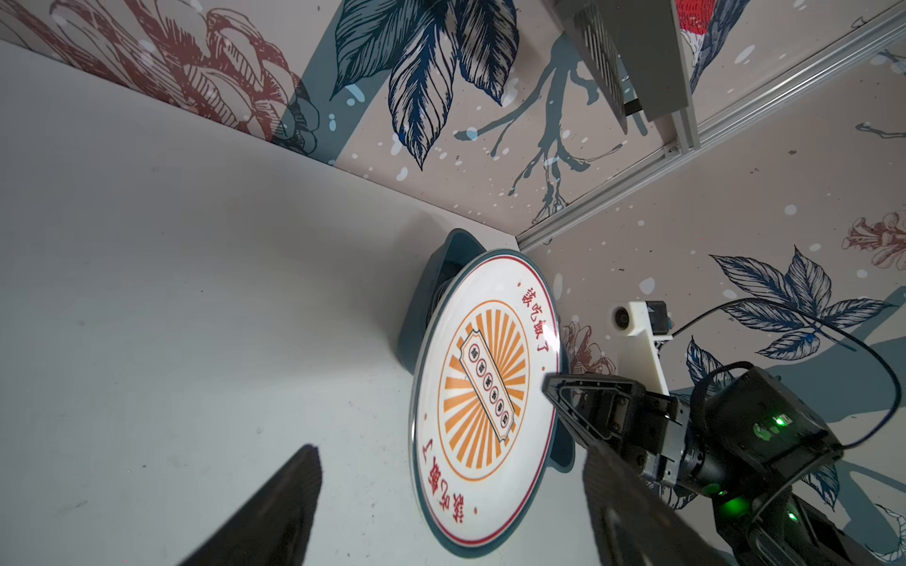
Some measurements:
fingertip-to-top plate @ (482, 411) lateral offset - 0.023 metres to the right
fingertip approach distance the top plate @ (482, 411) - 0.089 metres
